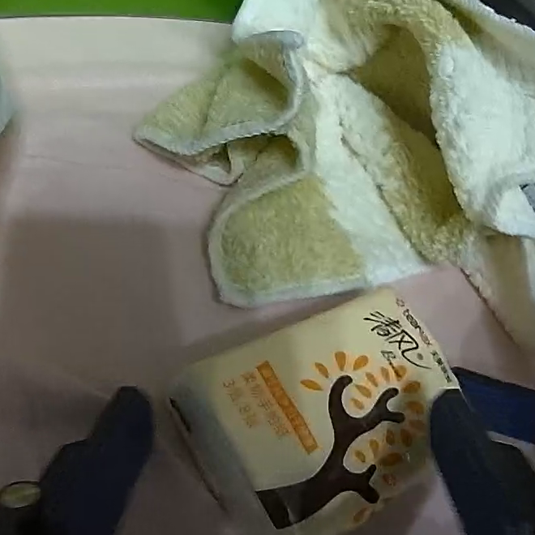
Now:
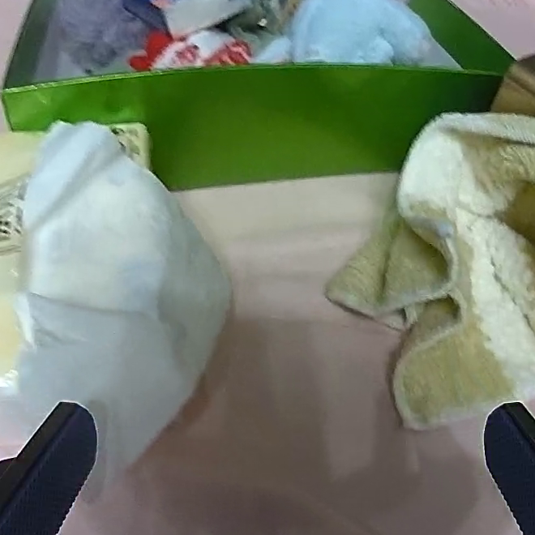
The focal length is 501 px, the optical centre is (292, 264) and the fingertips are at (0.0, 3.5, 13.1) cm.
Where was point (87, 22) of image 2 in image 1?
out of view
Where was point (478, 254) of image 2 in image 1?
[325, 112]
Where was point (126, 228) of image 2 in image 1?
out of view
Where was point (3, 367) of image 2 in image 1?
out of view
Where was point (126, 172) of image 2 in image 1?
out of view
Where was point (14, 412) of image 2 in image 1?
out of view
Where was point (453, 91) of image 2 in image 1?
out of view
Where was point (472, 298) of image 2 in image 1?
[315, 153]
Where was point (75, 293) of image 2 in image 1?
out of view
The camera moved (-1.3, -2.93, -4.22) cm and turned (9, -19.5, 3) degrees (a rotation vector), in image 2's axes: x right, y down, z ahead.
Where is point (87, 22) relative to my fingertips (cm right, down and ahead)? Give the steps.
Match in image 1: out of view, so can't triangulate
Depth by eye ≈ 24.7 cm
Right of the camera ≈ -11.9 cm
Down from the camera ≈ -14.0 cm
From the fingertips = (right, down, depth) - fingertips = (-11.9, -14.0, 24.7) - (0.0, 3.5, 13.1) = (-11.9, -17.5, 11.6) cm
Between the fingers? no
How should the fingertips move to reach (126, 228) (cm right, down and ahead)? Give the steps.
Match in image 1: out of view, so can't triangulate
Depth by eye ≈ 16.3 cm
Right of the camera ≈ -5.6 cm
Down from the camera ≈ -1.2 cm
From the fingertips = (right, down, depth) - fingertips = (-5.6, -1.2, 16.3) - (0.0, 3.5, 13.1) = (-5.6, -4.7, 3.2) cm
Between the fingers? no
